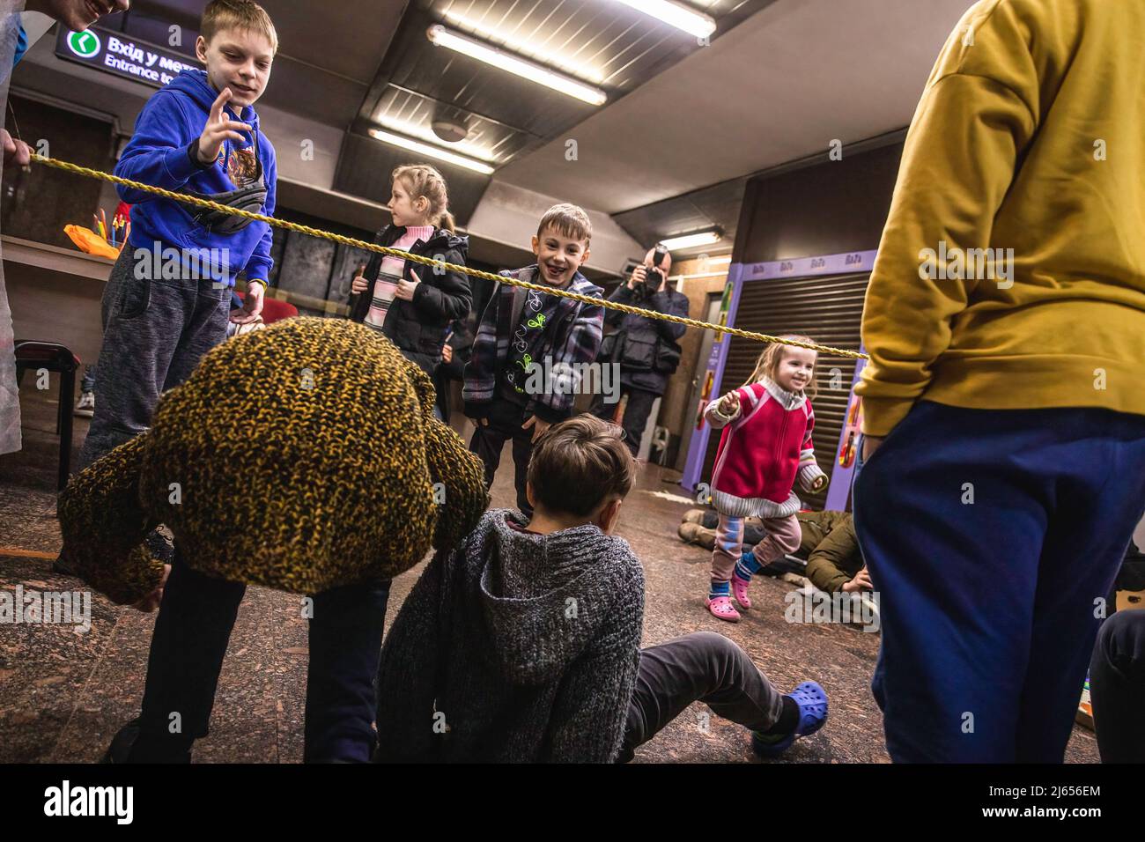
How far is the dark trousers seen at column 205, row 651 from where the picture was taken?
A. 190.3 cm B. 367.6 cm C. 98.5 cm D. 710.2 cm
C
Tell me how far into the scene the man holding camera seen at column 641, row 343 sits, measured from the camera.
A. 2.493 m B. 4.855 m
B
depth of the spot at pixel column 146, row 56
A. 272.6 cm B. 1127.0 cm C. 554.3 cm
C
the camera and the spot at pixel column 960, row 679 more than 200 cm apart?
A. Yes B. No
B
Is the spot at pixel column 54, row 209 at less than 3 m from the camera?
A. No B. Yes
A
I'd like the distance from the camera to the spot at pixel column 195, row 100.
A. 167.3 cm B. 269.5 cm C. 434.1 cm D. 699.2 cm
A
